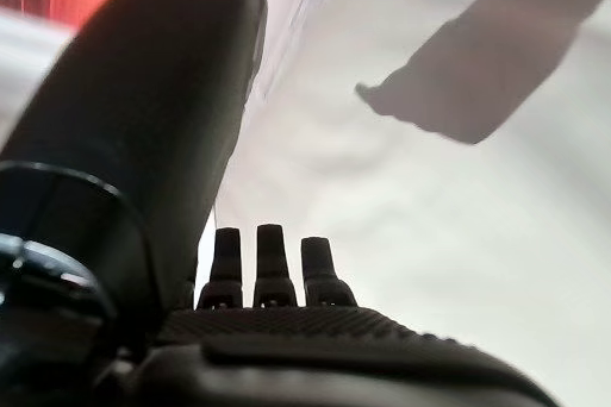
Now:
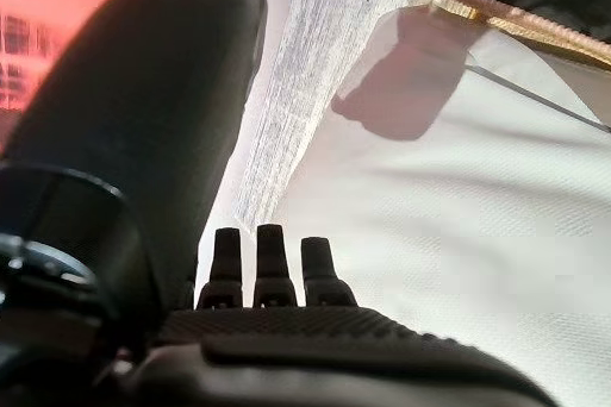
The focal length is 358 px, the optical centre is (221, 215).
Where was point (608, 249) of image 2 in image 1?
[608, 84]
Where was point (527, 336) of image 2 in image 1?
[498, 151]
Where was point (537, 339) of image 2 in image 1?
[507, 154]
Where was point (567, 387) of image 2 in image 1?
[518, 193]
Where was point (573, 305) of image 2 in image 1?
[553, 127]
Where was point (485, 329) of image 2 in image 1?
[462, 145]
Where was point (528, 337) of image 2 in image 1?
[499, 152]
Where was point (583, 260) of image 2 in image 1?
[580, 90]
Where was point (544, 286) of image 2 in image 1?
[533, 110]
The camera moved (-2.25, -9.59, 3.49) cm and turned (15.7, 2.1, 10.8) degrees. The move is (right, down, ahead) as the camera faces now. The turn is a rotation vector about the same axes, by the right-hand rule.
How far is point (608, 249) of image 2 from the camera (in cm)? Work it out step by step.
Same point in image 1: (608, 84)
Lens distortion: small
Without the rotation = (608, 84) rotated by (-15.7, -2.1, -10.8) degrees = (533, 130)
Parallax in y = 130 - 249 = -119 px
Pixels from centre = 130 - 215 = -85 px
Depth = (focal length * move down - pixels from centre * move ahead) / parallax = (358 * (-9.59) - (-85) * 3.49) / (-119) = (-3433.22 - (-296.65)) / (-119) = -3136.57 / (-119) = 26.4 cm
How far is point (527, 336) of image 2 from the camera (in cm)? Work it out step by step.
Same point in image 1: (498, 151)
Lens distortion: small
Without the rotation = (498, 151) rotated by (-15.7, -2.1, -10.8) degrees = (463, 203)
Parallax in y = 203 - 336 = -133 px
Pixels from centre = 203 - 215 = -12 px
Depth = (focal length * move down - pixels from centre * move ahead) / parallax = (358 * (-9.59) - (-12) * 3.49) / (-133) = (-3433.22 - (-41.88)) / (-133) = -3391.34 / (-133) = 25.5 cm
